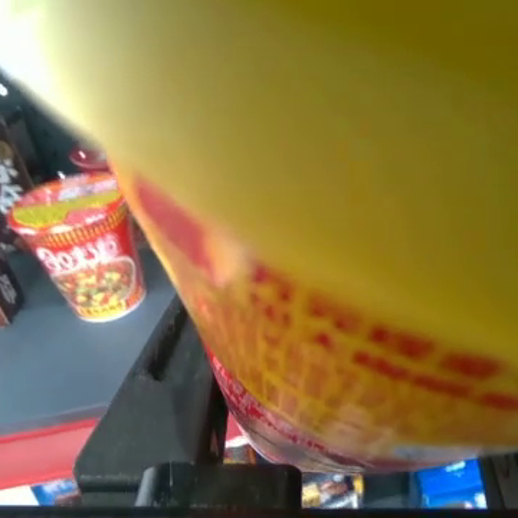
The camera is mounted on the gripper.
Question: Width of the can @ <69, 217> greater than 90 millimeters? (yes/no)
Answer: no

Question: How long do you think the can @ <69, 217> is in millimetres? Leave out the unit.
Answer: 124

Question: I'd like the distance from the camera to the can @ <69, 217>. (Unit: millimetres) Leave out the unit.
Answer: 352

